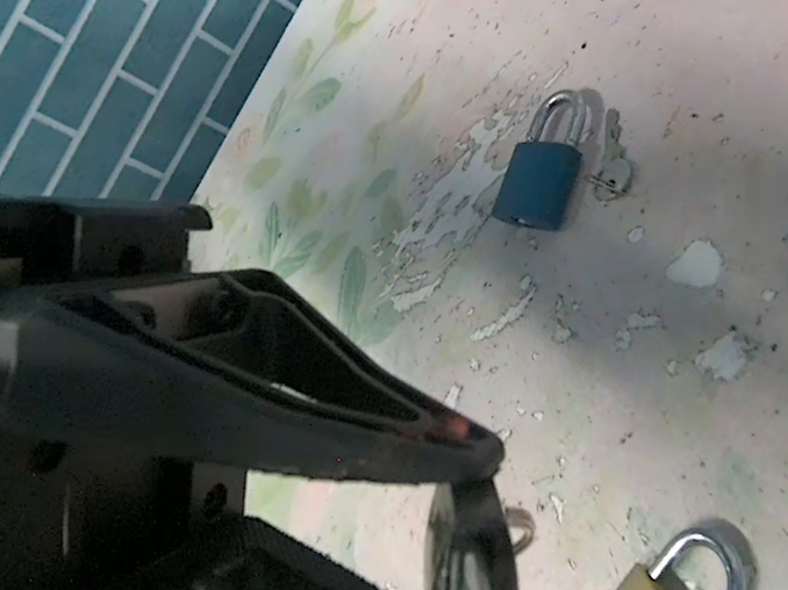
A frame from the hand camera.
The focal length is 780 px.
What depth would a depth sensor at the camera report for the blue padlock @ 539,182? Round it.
0.35 m
